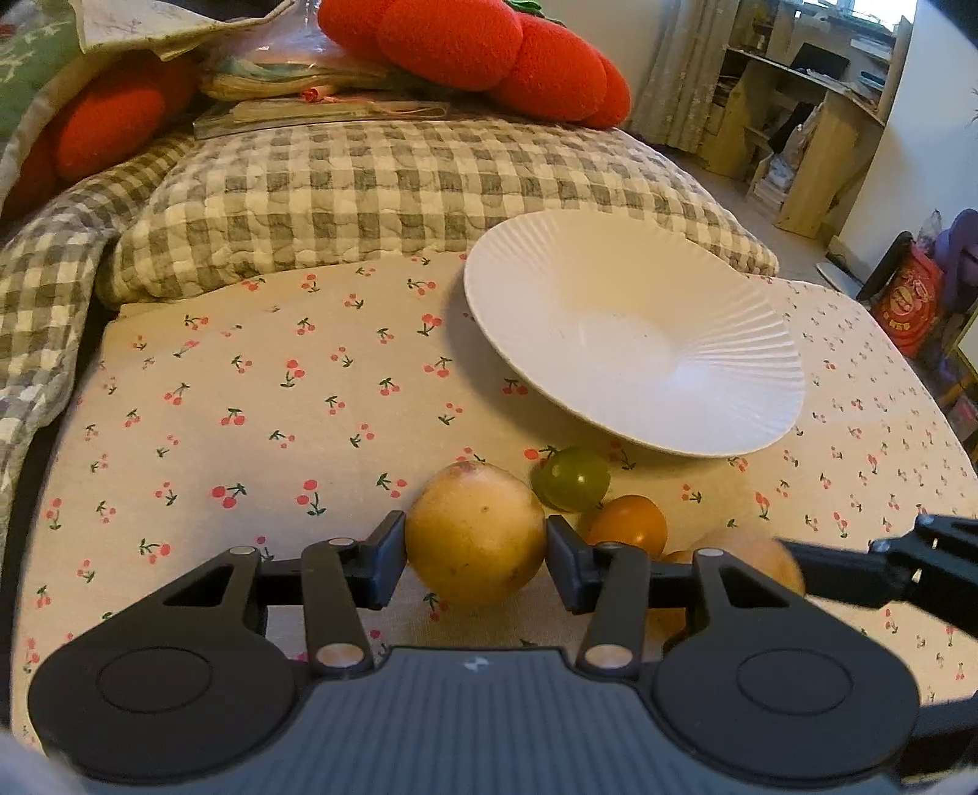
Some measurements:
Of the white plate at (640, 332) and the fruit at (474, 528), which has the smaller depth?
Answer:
The fruit.
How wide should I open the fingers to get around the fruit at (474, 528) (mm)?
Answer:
Approximately 46 millimetres.
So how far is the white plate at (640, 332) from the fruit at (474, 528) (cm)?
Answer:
Approximately 20.1 centimetres.
